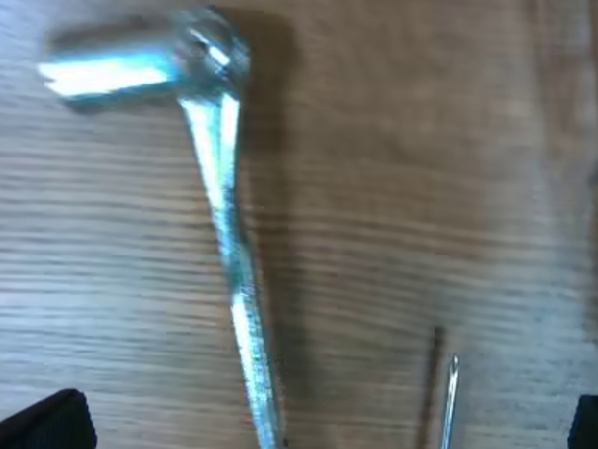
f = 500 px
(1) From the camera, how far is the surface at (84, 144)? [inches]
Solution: Somewhere near 4.5 inches.
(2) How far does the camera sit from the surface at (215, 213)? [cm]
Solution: The camera is 10.6 centimeters from the surface at (215, 213).
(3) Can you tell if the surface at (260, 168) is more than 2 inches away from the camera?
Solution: yes
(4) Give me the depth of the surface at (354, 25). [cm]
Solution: I'd estimate 9.9 centimeters.
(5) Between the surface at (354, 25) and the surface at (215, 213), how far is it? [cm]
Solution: Close to 4.7 centimeters.
